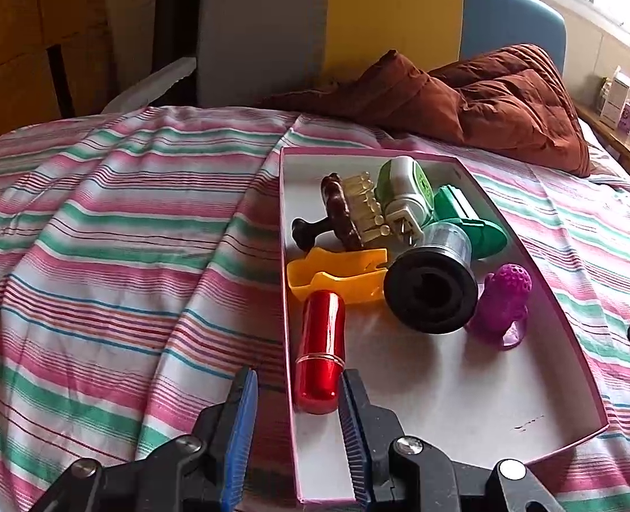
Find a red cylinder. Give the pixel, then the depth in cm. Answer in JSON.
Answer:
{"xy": [319, 349], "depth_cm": 17.5}

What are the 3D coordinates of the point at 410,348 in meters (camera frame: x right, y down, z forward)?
(0.059, 0.056, 0.205)

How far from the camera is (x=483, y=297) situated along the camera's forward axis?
21.9 cm

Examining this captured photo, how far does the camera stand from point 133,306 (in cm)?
22.0

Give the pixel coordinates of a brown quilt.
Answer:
[468, 100]

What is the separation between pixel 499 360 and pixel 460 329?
35 millimetres

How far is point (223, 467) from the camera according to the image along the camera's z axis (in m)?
0.063

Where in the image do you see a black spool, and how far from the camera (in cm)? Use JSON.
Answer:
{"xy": [431, 289], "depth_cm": 20.7}

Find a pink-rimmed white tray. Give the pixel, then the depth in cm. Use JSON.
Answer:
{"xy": [496, 400], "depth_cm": 17.9}

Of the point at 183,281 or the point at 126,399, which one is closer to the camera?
the point at 126,399

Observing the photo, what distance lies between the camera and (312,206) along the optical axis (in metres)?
0.305

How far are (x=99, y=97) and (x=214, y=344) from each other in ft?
4.282

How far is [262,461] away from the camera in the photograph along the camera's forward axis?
0.496 ft

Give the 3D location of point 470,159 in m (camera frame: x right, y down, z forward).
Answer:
(0.208, -0.131, 0.423)

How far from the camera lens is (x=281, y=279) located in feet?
0.657

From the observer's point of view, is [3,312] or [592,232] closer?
[3,312]

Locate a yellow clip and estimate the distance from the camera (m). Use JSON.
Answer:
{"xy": [332, 275], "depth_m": 0.216}

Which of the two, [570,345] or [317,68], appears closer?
[570,345]

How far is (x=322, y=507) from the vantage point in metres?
0.135

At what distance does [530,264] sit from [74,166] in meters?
0.516

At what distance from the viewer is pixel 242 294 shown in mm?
232

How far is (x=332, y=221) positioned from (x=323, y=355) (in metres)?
0.089
